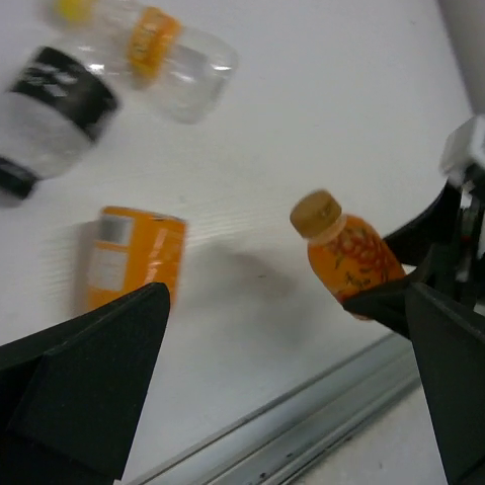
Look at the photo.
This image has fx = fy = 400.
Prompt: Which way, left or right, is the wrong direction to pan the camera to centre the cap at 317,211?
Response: left

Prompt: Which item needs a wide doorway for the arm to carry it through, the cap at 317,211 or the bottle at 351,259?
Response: the bottle

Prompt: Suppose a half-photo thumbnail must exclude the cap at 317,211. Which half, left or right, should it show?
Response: left

